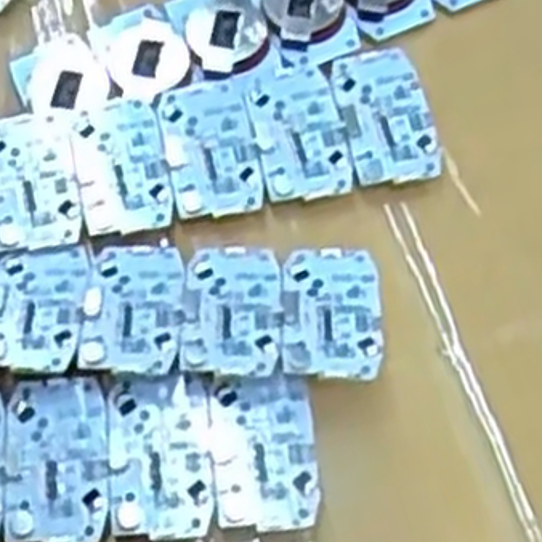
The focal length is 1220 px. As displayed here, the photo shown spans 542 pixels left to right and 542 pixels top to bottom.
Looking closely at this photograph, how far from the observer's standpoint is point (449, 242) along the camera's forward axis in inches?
9.56

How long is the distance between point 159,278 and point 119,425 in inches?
1.14

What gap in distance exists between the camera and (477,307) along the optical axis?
237 mm

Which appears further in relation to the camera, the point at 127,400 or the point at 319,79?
the point at 319,79

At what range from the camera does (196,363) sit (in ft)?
0.72

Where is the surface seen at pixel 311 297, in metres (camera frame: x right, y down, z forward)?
(0.007, 0.005, 0.228)

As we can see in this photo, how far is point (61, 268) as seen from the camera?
232 millimetres

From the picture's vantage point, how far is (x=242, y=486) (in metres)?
0.21

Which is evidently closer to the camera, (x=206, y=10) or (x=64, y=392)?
(x=64, y=392)

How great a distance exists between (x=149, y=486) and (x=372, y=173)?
0.248ft

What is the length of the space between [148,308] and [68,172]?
34 millimetres

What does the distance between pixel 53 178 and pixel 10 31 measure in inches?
1.72

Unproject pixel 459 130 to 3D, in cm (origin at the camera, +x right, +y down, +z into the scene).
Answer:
(3.9, -2.9, 25.2)

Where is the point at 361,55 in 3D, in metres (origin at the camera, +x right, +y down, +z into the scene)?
(0.019, -0.045, 0.254)

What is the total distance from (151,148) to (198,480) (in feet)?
0.22

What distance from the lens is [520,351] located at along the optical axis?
0.23 meters

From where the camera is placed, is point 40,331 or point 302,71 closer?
point 40,331

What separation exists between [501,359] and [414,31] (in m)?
0.07

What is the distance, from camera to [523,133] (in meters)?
0.25

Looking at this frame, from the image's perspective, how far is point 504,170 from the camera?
0.816ft

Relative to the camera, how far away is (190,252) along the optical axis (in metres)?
0.24
